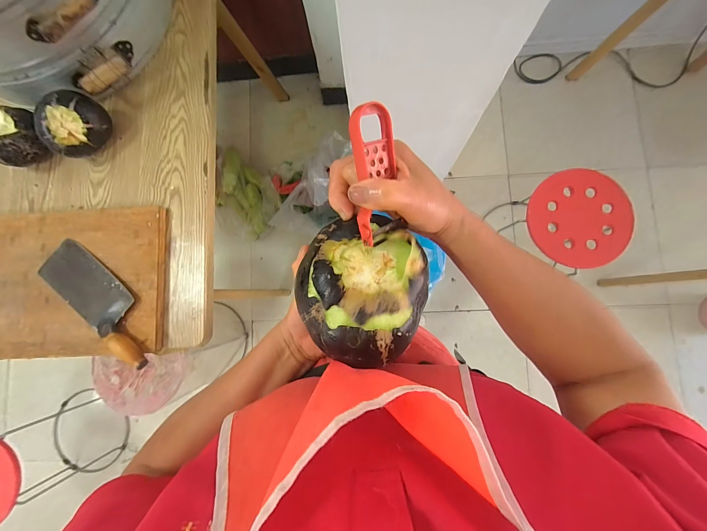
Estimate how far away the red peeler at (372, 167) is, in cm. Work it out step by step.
Edge pixels: (360, 104), (372, 245)
Physical size ~ 11.0 cm
Size in the image = sqrt((372 - 360)**2 + (245 - 104)**2) = 142 px
Focal length ~ 300 px
Distance from the camera = focal length * physical size / size in the image = 300 * 11.0 / 142 = 23.2 cm
